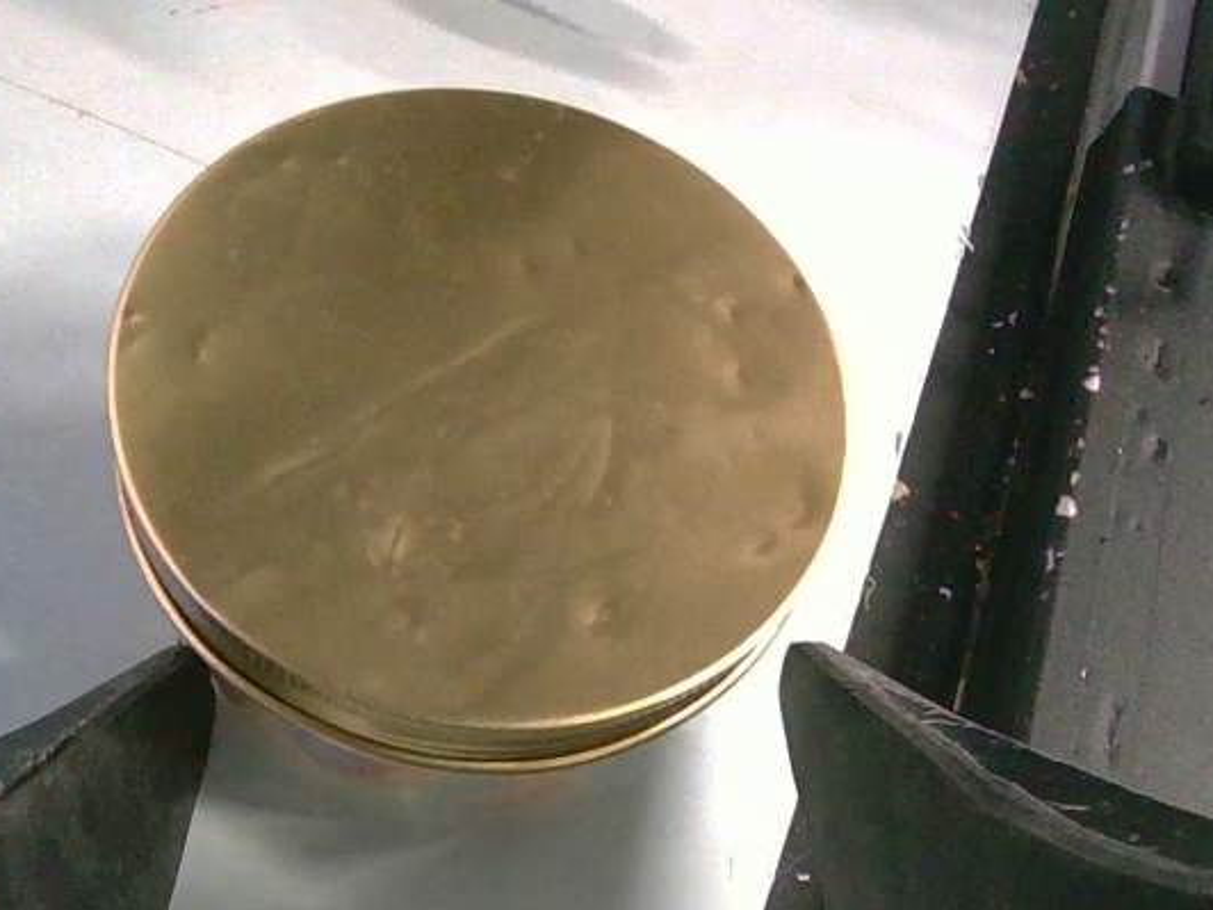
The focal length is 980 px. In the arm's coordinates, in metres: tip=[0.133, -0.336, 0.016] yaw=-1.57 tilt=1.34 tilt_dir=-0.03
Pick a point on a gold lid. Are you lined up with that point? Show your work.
Gold lid: at (477, 393)
Spot straight below the gripper: (492, 665)
Error right in the image ≈ -0.008 m
Error up in the image ≈ 0.010 m
Image right, in the arm's axes = (cos(yaw), sin(yaw)) = (cos(-1.57), sin(-1.57)) = (0.001, -1.000)
Image up, in the arm's axes = (-sin(yaw), cos(yaw)) = (1.000, 0.001)
Move = error right × image right + error up × image up = -0.008 × (0.001, -1.000) + 0.010 × (1.000, 0.001) = (0.010, 0.008) m
Goal = tip + move = (0.133, -0.336) + (0.010, 0.008) = (0.143, -0.328) m
Length of the move = √(0.010² + 0.008²) = 0.013 m
Lined up (within 0.02 m)? 0.013 < 0.02, so yes
